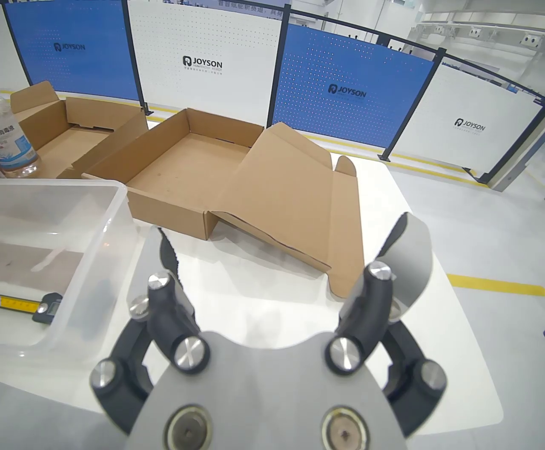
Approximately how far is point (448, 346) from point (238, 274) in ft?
1.06

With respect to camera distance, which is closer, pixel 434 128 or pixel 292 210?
pixel 292 210

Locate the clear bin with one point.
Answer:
(64,182)

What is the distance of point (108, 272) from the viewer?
0.23 m

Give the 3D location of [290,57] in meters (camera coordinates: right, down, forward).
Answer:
(0.175, -1.508, 1.886)

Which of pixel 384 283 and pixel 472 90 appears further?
pixel 472 90

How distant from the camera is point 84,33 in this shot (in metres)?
1.77

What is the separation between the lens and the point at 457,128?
84.09 inches

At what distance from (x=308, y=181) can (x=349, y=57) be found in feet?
6.82

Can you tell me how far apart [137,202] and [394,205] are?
0.53 m

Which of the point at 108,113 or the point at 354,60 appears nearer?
the point at 108,113

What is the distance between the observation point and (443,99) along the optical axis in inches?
77.11

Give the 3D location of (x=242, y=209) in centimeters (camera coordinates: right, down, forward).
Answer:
(-4.4, -1.1, 30.6)

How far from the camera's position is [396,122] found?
2.19 meters

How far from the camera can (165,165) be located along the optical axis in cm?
44.3

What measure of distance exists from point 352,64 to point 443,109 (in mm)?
1089

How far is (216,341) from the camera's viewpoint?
0.200 feet

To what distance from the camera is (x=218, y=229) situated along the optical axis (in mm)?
350
